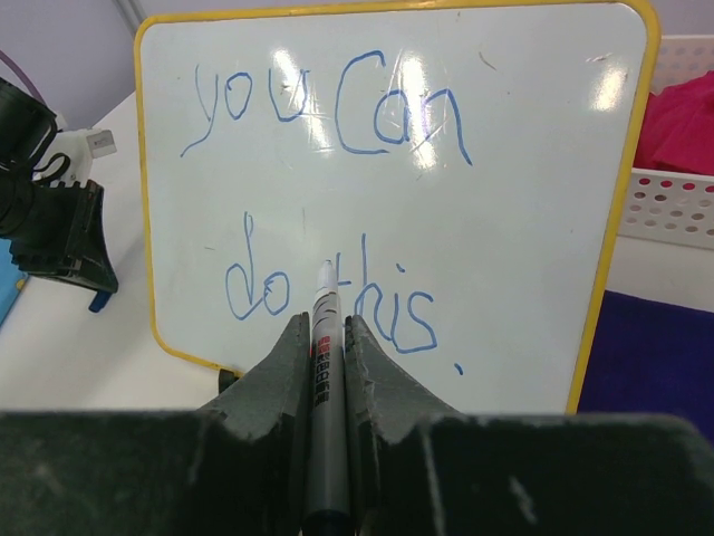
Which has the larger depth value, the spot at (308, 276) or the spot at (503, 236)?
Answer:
the spot at (308, 276)
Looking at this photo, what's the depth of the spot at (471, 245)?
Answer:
29.3 cm
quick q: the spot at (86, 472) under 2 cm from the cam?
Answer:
no
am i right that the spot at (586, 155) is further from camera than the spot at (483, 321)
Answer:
no
